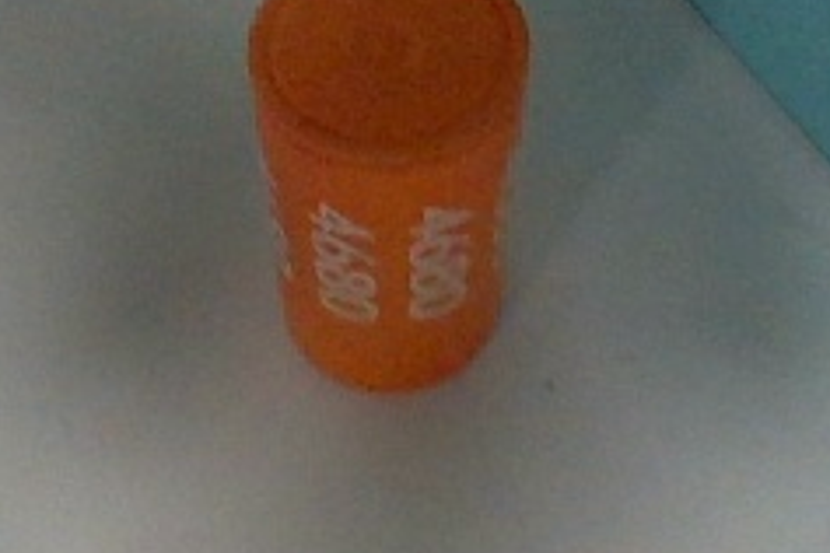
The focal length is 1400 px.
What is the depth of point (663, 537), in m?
0.271
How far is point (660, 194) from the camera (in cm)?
30.7
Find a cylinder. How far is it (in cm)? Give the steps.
Position in the image: (393, 166)
Opposite edges: (267, 168), (509, 168)
Apparent size = 509 - 267 = 242 px
Real size ~ 4.0 cm
Distance from the camera = focal length * real size / apparent size = 1400 * 4.0 / 242 = 23.1 cm
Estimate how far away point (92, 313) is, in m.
0.295
